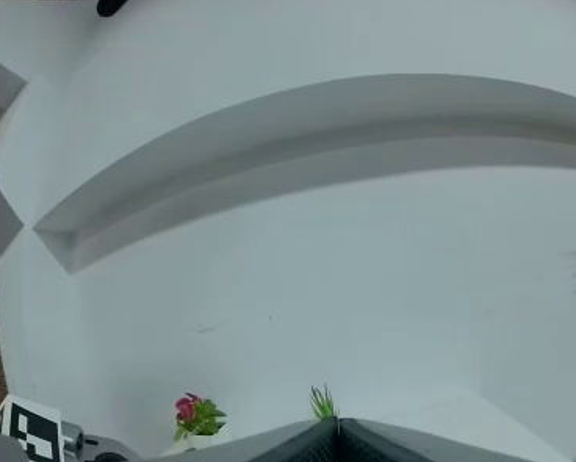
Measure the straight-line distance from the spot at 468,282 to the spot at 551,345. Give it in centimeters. 32.8 cm
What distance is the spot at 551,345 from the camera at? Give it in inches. 13.2 in
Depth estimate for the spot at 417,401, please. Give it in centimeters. 39.2 cm
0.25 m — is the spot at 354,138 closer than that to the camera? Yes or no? no
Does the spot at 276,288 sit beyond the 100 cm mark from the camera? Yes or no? no
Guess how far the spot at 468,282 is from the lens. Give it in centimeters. 44.6 cm
